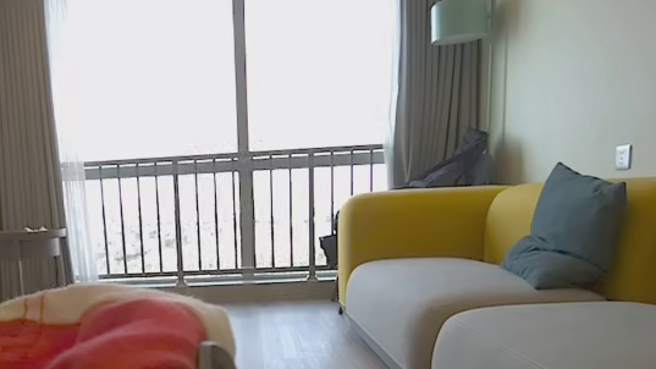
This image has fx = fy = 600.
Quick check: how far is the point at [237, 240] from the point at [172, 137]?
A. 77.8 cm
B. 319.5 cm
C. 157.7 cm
A
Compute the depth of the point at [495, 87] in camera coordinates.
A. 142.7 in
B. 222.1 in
A
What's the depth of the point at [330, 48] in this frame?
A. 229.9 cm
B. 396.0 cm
B
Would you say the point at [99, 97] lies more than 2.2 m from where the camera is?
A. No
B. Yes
B
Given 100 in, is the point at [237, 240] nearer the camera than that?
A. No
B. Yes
A
